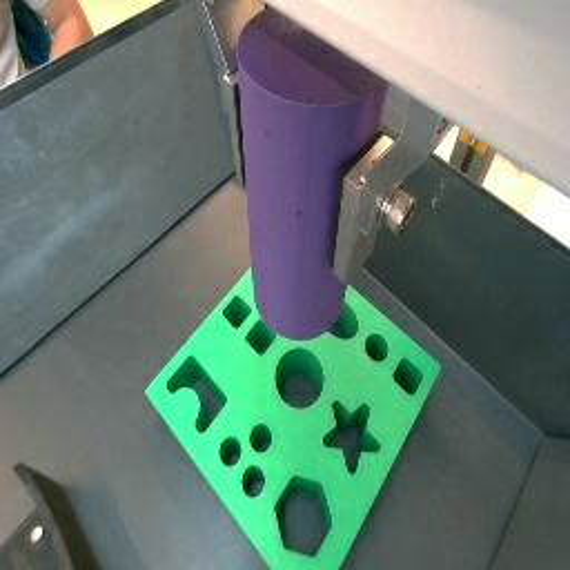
1. What is the distance between the camera and pixel (346, 139)? Reply in plain English.
Looks like 11.1 cm.
2. Which one is closer to the lens, pixel (70, 399) or the green block seen at (301, 424), in this image? Reply in plain English.
The green block seen at (301, 424), I think.
3. Of the two, pixel (185, 163) and pixel (161, 497), which one is farther back? Reply in plain English.
Pixel (185, 163), by depth.
4. Could you estimate how far pixel (459, 303) is from the camera? Reply in plain English.
Pixel (459, 303) sits about 40.0 cm away.
5. Estimate depth: pixel (161, 544). Reply in plain English.
I'd say 35.1 cm.
6. Is pixel (27, 372) less than 30 cm out from the lens? Write 1 for yes and 0 for no.
0
7. So how far is pixel (161, 497) from the green block seen at (301, 424)? Reply in plain English.
I get 16.3 cm.
